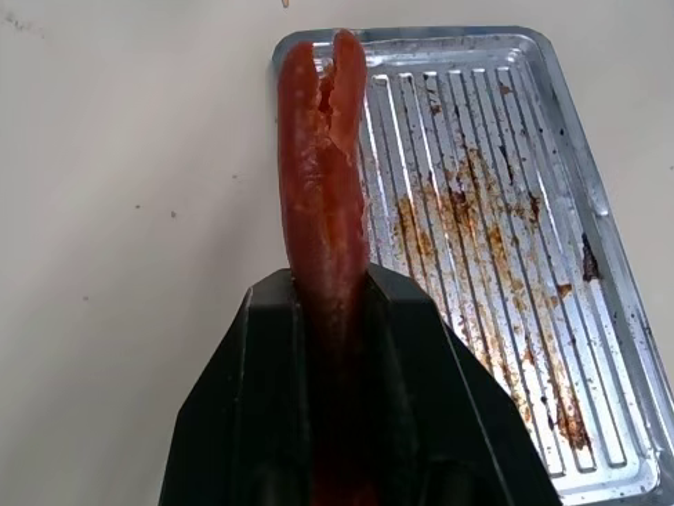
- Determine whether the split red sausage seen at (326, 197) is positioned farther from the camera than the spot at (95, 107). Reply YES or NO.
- NO
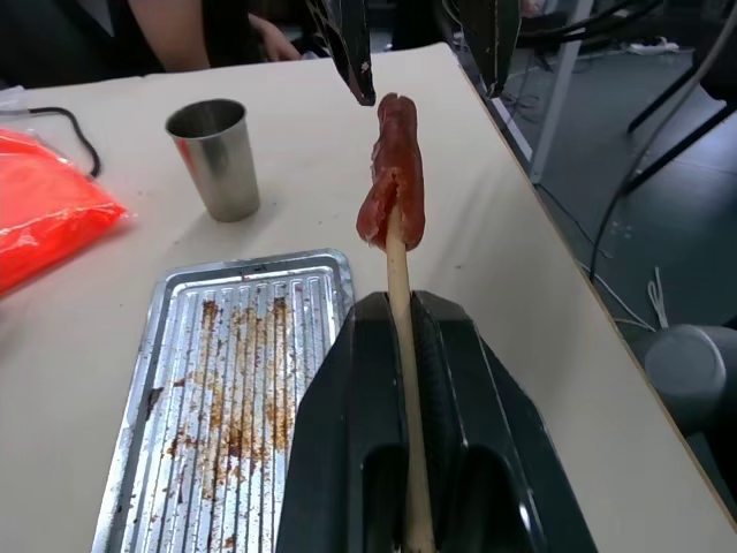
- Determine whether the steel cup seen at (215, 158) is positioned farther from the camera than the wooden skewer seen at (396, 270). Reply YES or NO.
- YES
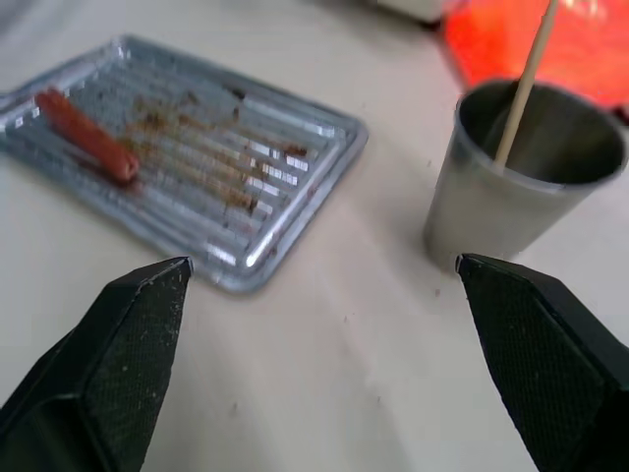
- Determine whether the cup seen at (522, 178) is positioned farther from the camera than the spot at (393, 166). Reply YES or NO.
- NO
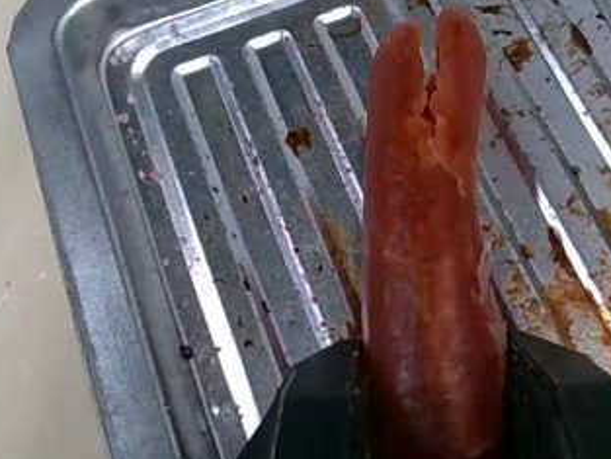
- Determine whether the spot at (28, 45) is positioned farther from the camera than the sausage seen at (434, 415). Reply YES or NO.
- YES
